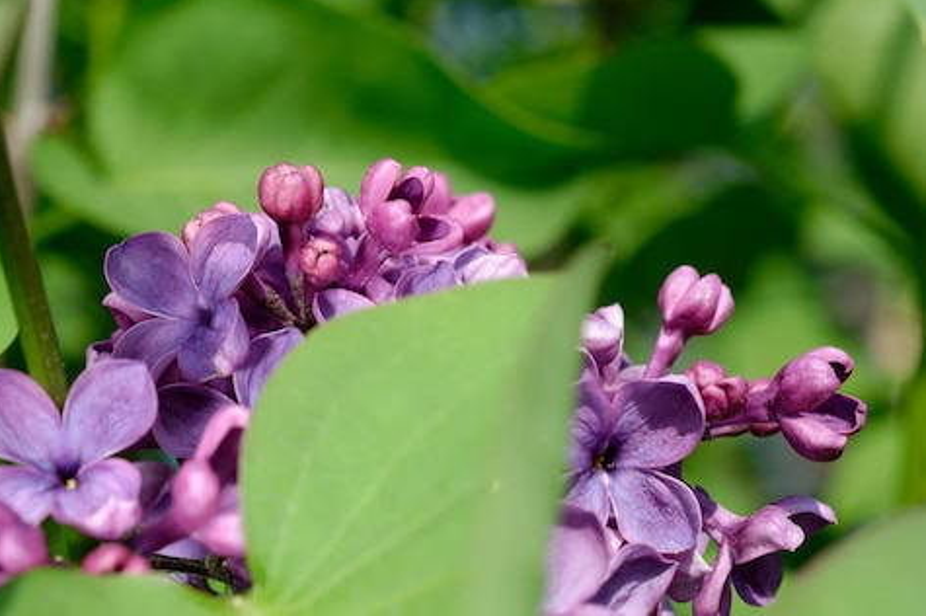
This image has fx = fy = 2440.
Prompt: Grasp planning: width of the flower petal at (x=106, y=412) (centimetres)? Reply in plain English.
Response: Something like 0.8 cm.

Prompt: What is the distance between the camera and the flower petal at (x=106, y=412) (centimetres)? Reply in plain English.
Response: About 21.9 cm.

Prompt: Can you estimate how long the flower petal at (x=106, y=412) is (centimetres)? Reply in plain English.
Response: Looks like 1.2 cm.

Prompt: From the green stem at (x=18, y=254), how far is the lilac floret at (x=63, y=445) (centimetres)? Reply in plain English.
Response: About 2.5 cm.

